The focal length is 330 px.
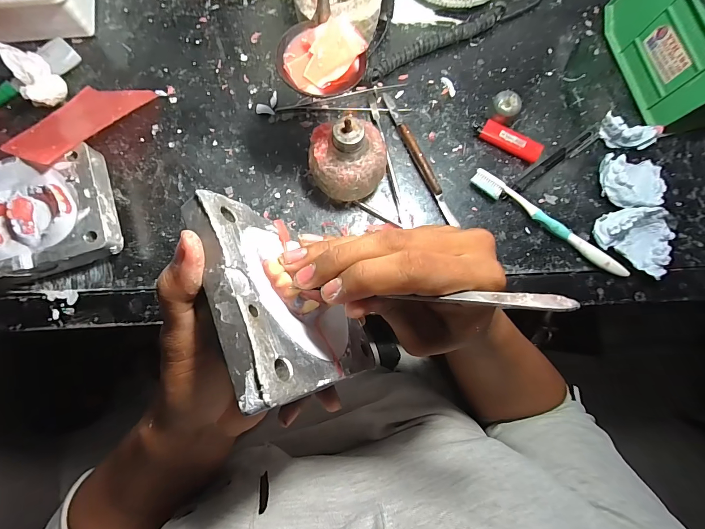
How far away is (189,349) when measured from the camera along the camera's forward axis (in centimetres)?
17.8

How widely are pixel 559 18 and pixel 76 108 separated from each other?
0.57 metres

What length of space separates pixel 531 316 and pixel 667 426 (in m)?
0.94

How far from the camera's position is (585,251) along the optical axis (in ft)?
1.13

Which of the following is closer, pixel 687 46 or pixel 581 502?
pixel 581 502

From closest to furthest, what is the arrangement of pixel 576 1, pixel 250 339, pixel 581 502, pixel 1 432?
pixel 250 339 → pixel 581 502 → pixel 576 1 → pixel 1 432

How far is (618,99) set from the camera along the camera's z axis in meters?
0.39

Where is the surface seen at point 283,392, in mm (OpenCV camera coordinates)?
(-30, 56, 145)

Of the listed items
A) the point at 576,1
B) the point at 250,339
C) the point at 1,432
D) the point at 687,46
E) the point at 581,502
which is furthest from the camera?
the point at 1,432

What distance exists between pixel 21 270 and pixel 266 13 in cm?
37.3

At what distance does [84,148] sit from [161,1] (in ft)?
0.70

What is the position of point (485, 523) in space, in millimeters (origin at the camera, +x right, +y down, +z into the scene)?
(88, 171, 219)

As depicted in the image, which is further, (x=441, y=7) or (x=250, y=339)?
(x=441, y=7)

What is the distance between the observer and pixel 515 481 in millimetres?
256

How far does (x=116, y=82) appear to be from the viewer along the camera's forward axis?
0.37 meters

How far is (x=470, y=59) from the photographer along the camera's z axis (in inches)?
15.34

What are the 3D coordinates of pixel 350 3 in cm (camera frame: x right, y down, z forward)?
(-0.2, -25.0, 31.7)

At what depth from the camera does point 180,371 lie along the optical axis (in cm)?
18.0

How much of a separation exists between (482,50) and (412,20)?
92mm

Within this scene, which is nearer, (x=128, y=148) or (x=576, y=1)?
(x=128, y=148)

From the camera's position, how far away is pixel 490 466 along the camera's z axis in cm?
26.5

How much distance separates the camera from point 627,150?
0.37m

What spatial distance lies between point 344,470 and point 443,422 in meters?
0.12
